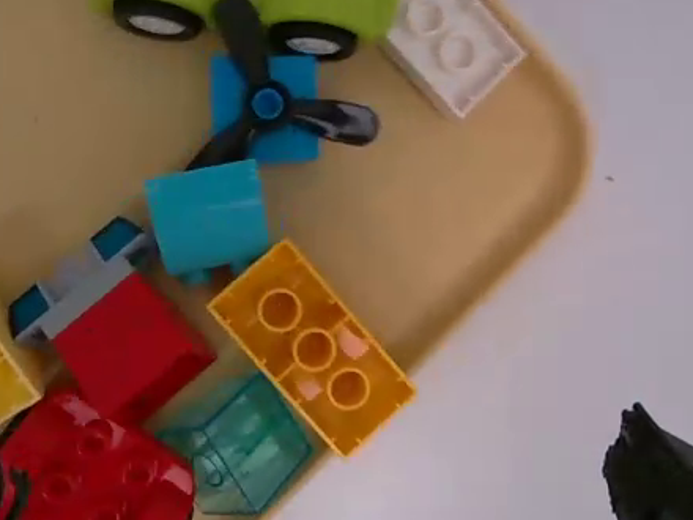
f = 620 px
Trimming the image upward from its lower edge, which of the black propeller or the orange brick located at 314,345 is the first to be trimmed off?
the orange brick
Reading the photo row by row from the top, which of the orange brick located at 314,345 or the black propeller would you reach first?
the black propeller
